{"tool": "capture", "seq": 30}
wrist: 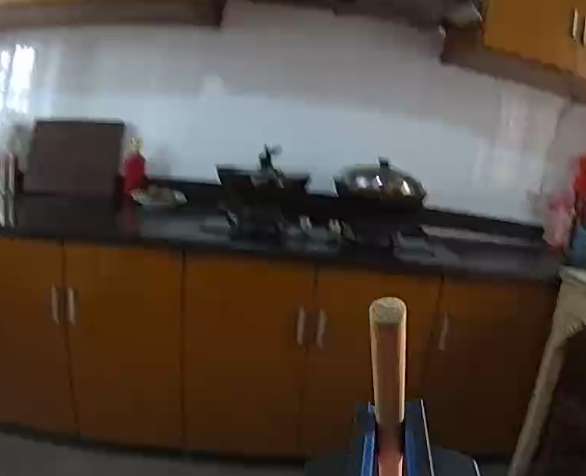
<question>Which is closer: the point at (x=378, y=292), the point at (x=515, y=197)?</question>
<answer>point at (x=378, y=292)</answer>
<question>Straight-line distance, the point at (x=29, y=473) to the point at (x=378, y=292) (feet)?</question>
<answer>4.1</answer>
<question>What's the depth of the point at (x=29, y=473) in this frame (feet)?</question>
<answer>4.1</answer>
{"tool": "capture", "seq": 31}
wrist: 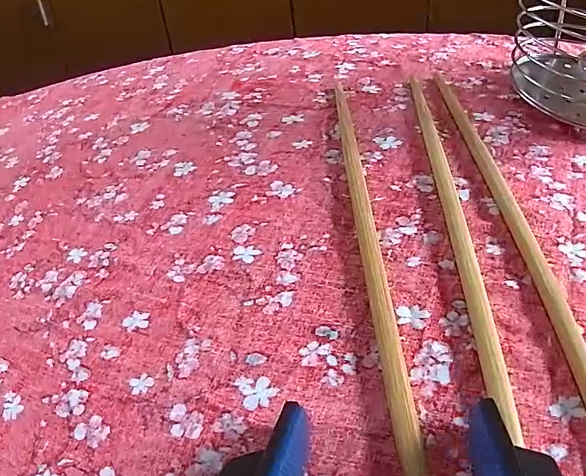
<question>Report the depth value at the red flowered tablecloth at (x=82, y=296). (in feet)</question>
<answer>0.6</answer>
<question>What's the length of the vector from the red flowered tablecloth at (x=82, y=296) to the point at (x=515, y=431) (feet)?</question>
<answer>0.5</answer>
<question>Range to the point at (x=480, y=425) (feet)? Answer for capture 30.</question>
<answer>4.8</answer>
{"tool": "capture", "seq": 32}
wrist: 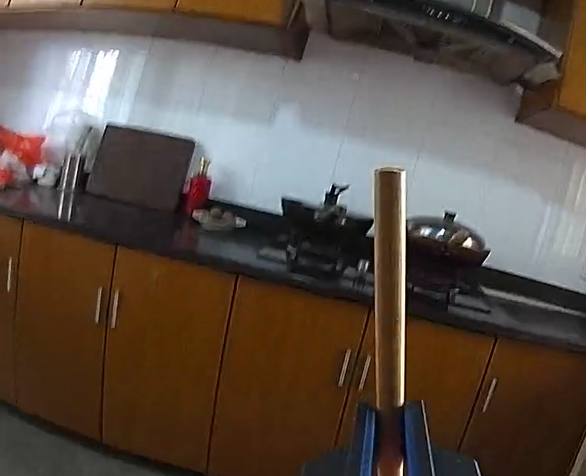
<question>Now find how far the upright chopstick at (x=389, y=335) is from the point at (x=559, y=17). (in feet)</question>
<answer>6.0</answer>
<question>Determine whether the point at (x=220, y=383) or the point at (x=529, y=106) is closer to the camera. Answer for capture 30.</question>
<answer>point at (x=220, y=383)</answer>
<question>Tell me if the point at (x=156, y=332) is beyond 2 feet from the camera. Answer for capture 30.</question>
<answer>Yes</answer>
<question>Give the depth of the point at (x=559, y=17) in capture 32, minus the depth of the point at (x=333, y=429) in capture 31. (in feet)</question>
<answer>4.3</answer>
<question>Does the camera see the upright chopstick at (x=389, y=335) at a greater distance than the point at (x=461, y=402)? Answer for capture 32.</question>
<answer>No</answer>
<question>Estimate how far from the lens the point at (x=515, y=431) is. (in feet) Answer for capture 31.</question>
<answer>0.3</answer>
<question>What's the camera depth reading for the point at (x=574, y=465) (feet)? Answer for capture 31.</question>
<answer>0.3</answer>
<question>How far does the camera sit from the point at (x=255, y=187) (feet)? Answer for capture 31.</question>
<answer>0.7</answer>
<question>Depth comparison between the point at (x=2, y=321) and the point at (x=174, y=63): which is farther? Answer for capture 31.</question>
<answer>point at (x=174, y=63)</answer>
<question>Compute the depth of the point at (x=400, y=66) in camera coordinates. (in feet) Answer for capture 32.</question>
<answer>5.8</answer>
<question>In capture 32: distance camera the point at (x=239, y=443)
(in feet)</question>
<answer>4.4</answer>
